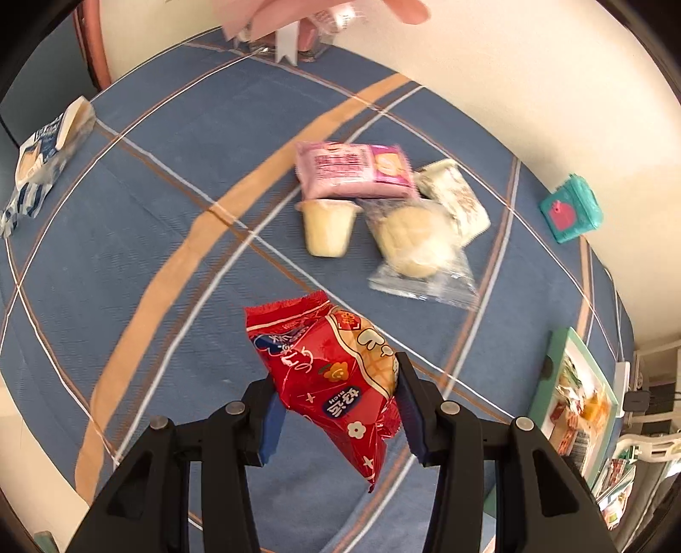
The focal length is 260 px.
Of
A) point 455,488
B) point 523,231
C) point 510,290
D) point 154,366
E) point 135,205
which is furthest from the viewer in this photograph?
point 523,231

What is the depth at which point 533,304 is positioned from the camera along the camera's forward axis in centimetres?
24.3

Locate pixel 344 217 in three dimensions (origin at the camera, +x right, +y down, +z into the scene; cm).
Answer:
(0.3, -5.2, 17.8)

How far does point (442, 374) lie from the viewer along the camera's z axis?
20.0 cm

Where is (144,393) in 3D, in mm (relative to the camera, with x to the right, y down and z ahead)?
(-145, 75, 143)

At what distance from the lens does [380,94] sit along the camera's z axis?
0.915ft

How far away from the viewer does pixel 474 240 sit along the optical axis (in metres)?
0.24

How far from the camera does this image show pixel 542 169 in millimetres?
312

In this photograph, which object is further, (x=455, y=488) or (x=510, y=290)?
(x=510, y=290)

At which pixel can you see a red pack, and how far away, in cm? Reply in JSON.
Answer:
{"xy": [332, 374], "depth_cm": 8.9}

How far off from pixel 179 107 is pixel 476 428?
37.9cm

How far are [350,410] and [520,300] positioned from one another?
0.25 metres

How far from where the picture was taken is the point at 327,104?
250 mm

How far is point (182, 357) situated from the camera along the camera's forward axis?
0.16 meters

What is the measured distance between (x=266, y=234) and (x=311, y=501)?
21.1cm

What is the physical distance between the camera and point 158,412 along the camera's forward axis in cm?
14.3

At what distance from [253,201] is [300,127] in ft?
0.35

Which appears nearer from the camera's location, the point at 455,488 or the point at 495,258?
the point at 455,488
